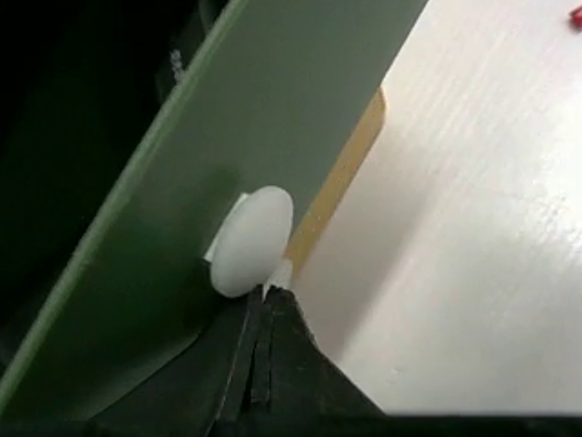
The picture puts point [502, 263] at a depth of 296 mm.
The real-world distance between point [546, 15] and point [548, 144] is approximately 62 mm.
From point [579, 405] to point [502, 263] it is 62 mm.
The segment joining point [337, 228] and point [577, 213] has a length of 101 mm.
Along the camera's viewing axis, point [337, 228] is 318 mm out.
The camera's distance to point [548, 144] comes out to 304 mm.
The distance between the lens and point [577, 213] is 294 mm.
